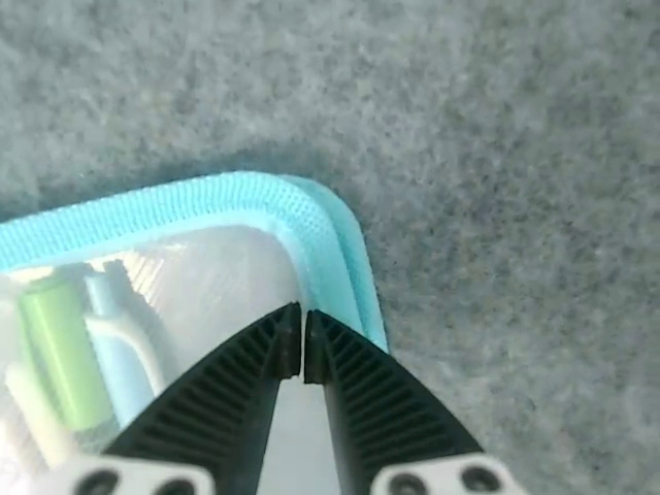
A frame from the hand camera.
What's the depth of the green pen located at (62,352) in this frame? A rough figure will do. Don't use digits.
twelve centimetres
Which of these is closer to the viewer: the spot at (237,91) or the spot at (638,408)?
the spot at (237,91)
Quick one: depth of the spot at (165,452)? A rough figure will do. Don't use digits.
eight centimetres
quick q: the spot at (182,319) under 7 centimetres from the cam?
no
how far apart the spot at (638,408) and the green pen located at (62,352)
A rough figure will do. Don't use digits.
sixteen centimetres
